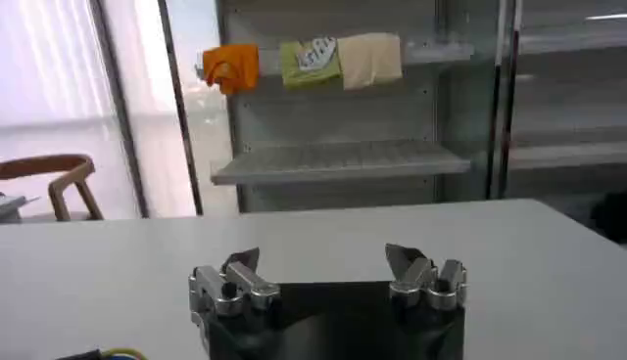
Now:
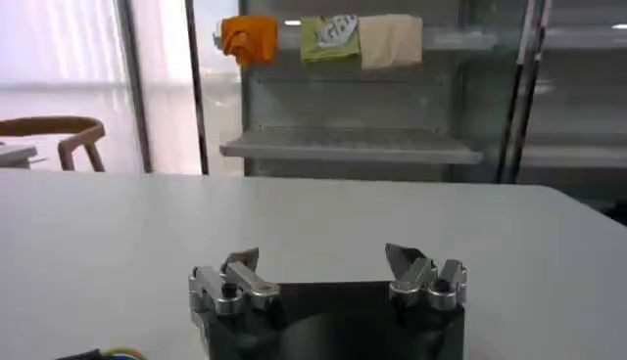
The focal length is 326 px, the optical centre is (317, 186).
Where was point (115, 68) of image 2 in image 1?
[102, 103]
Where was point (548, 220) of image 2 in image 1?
[536, 238]
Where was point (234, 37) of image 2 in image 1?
[216, 68]
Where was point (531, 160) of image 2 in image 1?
[519, 163]
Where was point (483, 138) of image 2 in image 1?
[470, 143]
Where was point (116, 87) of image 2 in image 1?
[103, 121]
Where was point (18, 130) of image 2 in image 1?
[9, 172]
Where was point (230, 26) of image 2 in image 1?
[212, 58]
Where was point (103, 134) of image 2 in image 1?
[93, 170]
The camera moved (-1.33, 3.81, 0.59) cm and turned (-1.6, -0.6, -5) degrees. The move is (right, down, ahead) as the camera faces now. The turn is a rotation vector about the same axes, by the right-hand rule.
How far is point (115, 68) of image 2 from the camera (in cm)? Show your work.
Same point in image 1: (102, 103)
Lens distortion: small
Without the rotation = (102, 103) rotated by (1.6, 0.6, 5) degrees = (114, 75)
Shift in y = 75 − 68 = 7 px, too small to triangulate
Estimated depth ≈ 174.5 cm
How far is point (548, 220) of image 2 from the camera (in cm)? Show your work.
Same point in image 1: (536, 238)
Lens distortion: small
Without the rotation = (536, 238) rotated by (1.6, 0.6, 5) degrees = (535, 248)
Shift in y = 248 − 220 = 28 px
Pixels from centre = 248 − 186 = 62 px
Depth = (focal length × move down − pixels from centre × move ahead) / shift = (326 × 3.81 − 62 × 0.59) / 28 = (1242.06 − 36.58) / 28 = 1205.48 / 28 = 43.1 cm
